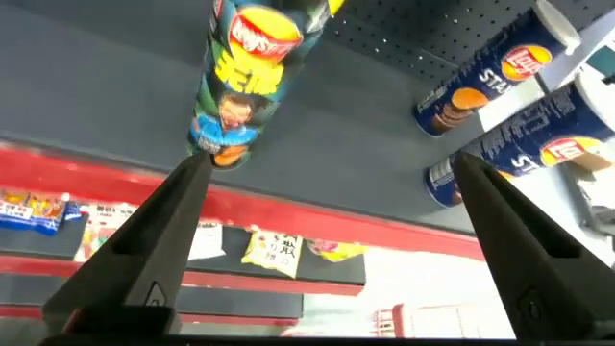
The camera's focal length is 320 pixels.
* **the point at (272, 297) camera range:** 109.1 centimetres.
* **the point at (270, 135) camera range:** 36.1 centimetres.
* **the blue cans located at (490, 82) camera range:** 42.3 centimetres.
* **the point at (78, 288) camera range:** 6.6 centimetres.
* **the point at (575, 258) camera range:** 7.7 centimetres.
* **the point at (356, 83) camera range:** 48.5 centimetres.
